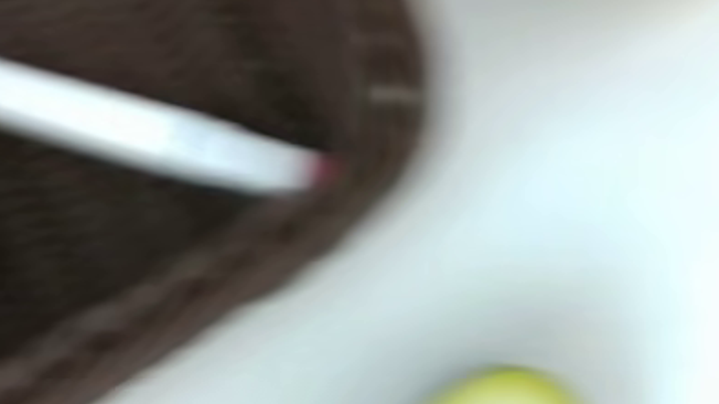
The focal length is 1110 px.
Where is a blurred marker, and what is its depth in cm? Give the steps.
Location: (103, 116)
Edges: (86, 154), (104, 89)
Span in the image = sqrt((104 - 86)^2 + (154 - 89)^2) = 67 px
Real span ≈ 1.8 cm
Depth = focal length * real span / span in the image = 1110 * 1.8 / 67 = 29.8 cm
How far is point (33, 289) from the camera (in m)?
0.303
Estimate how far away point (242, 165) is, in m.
0.289
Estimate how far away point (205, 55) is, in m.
0.307
